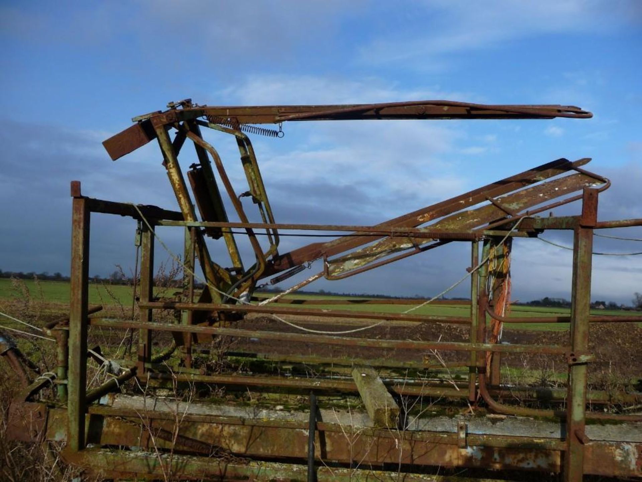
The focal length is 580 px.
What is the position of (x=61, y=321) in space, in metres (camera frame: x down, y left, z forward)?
(0.66, 2.13, 4.80)

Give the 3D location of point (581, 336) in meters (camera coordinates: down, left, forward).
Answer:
(0.64, -1.76, 3.94)

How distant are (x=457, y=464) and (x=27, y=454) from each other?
10.4 feet

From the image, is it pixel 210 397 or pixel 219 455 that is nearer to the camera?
pixel 219 455

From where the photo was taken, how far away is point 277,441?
4309 millimetres

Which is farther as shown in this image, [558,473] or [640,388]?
[640,388]

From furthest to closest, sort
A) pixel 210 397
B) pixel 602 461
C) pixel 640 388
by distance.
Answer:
pixel 640 388 > pixel 210 397 > pixel 602 461

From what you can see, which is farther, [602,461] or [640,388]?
[640,388]

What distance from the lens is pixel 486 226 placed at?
5.38 meters

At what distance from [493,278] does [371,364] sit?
5.73ft

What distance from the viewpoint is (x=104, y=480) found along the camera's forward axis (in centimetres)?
432

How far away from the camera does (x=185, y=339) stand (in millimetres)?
5684

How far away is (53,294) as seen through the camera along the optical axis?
35.3 m

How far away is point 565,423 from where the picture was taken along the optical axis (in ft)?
14.0

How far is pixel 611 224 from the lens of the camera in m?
3.88

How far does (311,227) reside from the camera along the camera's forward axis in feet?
15.0

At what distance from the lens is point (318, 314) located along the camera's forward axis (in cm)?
550

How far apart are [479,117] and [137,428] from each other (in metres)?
4.04

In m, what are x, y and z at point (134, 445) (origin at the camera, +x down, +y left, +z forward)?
(1.56, 1.43, 4.47)

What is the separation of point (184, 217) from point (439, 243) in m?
2.51

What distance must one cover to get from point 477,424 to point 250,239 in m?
2.73

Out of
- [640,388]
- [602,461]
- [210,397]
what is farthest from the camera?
[640,388]

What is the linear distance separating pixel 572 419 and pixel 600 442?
0.32 meters
